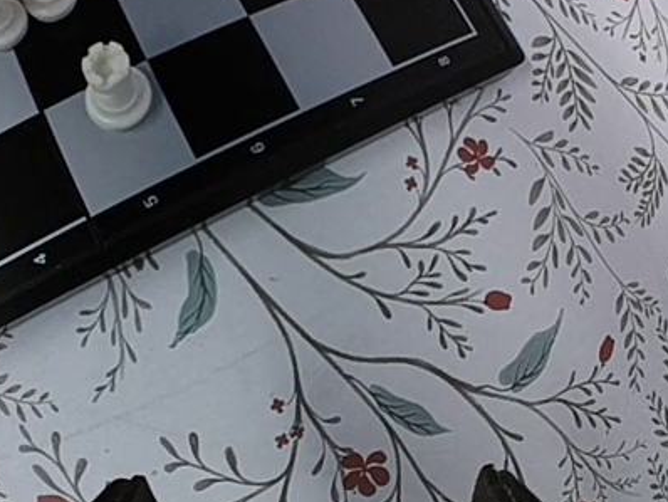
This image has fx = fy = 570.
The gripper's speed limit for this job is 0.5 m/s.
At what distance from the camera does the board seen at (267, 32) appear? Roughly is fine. Around 152 mm.
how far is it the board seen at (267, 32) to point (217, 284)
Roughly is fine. Around 73 mm.
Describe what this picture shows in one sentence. A black-bordered chessboard with a few white pieces sits on a pale surface patterned with gray branches, teal leaves and red flowers.
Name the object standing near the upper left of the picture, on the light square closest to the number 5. It is a white rook chess piece.
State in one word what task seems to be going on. Chess
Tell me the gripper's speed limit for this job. The gripper's speed limit is 0.5 m/s.
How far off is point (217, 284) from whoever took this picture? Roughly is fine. Close to 161 mm.
